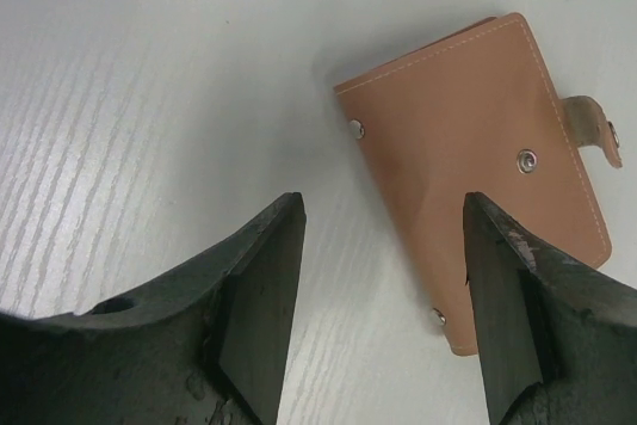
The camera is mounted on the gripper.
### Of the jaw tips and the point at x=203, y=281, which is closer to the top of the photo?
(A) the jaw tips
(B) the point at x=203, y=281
A

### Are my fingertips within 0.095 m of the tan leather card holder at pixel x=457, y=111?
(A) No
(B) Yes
B

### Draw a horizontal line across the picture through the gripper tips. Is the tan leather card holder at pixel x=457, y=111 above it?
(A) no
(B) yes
B

